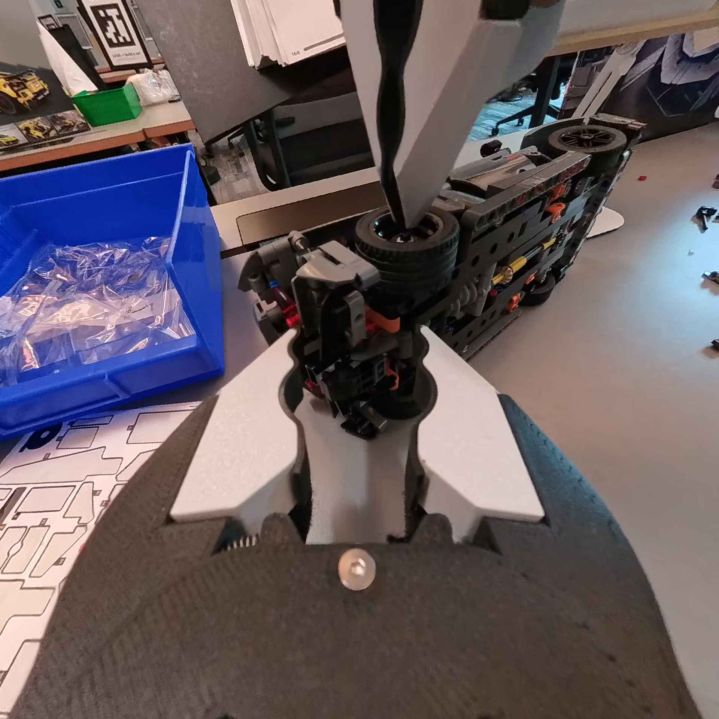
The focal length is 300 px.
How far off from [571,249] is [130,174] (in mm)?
466

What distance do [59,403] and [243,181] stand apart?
304.6cm

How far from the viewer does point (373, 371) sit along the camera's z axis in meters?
0.15

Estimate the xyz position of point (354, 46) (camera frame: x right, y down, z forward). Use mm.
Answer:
(-2, -102, 98)

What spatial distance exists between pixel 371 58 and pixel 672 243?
0.38 meters

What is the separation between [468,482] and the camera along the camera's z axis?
2.63 inches

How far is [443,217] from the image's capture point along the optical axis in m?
0.13

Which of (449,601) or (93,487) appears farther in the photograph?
(93,487)

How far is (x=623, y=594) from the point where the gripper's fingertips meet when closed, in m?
0.12

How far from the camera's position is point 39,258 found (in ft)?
1.09

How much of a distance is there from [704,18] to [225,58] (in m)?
0.36

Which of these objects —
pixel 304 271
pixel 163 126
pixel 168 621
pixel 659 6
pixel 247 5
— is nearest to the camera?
pixel 168 621

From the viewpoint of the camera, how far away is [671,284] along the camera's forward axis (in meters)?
0.27

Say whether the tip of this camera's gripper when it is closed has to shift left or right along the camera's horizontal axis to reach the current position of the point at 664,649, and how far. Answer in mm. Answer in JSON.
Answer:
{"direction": "right", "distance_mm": 44}

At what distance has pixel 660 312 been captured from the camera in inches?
9.72

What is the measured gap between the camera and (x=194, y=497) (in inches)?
2.51

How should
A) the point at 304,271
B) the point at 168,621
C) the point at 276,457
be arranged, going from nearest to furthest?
the point at 168,621 → the point at 276,457 → the point at 304,271

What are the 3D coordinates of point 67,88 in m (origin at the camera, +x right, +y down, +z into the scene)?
(-1.221, -1.133, 1.263)

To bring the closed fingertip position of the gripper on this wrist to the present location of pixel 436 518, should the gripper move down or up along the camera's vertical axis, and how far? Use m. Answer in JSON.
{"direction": "down", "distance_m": 0.047}

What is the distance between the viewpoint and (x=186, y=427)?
81mm

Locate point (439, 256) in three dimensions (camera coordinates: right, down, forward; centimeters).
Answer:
(3.1, -4.0, 11.6)

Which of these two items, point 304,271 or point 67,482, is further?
point 67,482

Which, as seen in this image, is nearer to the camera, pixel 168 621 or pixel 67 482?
pixel 168 621

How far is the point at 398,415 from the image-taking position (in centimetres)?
19.9

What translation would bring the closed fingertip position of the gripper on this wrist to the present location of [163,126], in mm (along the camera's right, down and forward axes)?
(-775, -906, 1043)

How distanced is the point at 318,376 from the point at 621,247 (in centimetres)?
35.3
